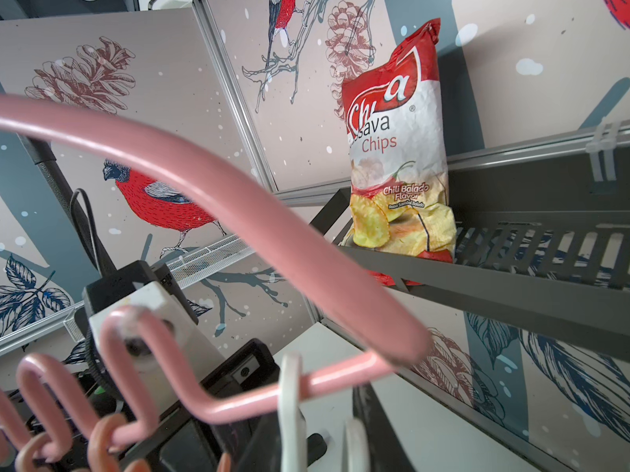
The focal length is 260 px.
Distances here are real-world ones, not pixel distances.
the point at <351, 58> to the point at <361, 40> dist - 3.2cm.
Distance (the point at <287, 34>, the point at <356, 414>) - 62.3cm.
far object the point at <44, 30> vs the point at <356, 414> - The point at <44, 30>.
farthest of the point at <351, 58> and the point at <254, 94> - The point at <254, 94>.
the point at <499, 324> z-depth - 40.9cm.
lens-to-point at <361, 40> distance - 40.2cm.
